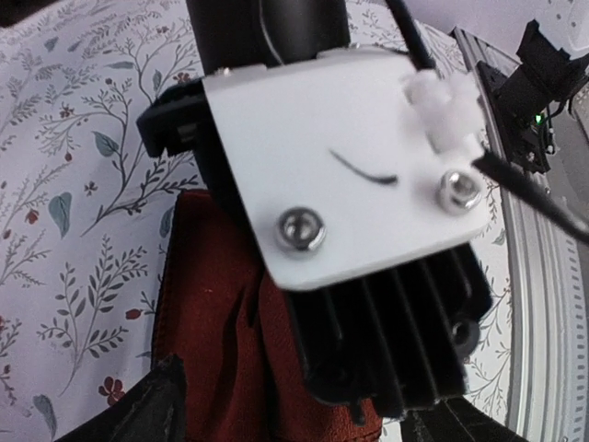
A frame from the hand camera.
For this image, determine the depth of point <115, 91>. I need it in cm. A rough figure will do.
Looks like 23 cm.
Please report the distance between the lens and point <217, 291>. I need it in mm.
Estimated at 165 mm.
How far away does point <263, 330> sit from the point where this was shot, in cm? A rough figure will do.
About 15 cm from the camera.
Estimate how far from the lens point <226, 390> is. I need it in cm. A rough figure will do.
It's roughly 14 cm from the lens.
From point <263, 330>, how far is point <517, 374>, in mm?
The distance is about 216 mm.
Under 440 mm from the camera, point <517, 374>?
yep
